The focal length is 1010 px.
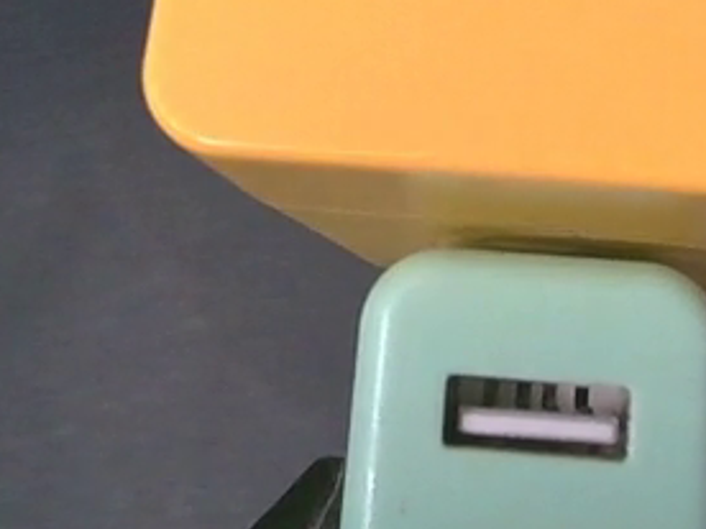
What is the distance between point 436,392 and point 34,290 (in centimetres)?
11.2

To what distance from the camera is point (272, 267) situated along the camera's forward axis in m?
0.156

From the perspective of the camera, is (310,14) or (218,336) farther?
(218,336)

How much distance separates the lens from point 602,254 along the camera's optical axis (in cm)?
8.0

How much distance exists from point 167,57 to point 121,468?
0.362 ft

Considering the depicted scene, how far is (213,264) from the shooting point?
159mm

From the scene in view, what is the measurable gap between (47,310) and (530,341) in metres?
0.113

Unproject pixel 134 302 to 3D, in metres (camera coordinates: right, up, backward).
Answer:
(-0.033, -0.005, -0.162)

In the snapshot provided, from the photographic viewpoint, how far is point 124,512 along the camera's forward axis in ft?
0.519

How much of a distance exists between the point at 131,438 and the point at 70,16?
0.229 feet

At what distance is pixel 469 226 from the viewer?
7.5 cm

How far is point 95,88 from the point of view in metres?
0.168

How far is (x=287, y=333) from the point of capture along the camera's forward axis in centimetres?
15.4

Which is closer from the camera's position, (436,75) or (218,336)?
(436,75)

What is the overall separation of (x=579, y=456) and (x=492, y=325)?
10 mm

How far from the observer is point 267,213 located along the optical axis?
0.516 feet

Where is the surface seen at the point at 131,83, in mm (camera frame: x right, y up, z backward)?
(-35, 30, -166)

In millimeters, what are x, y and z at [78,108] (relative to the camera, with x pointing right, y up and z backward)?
(-44, 26, -169)

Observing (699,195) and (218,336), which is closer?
(699,195)

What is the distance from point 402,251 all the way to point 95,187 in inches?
3.43

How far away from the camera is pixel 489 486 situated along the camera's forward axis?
6.8 centimetres
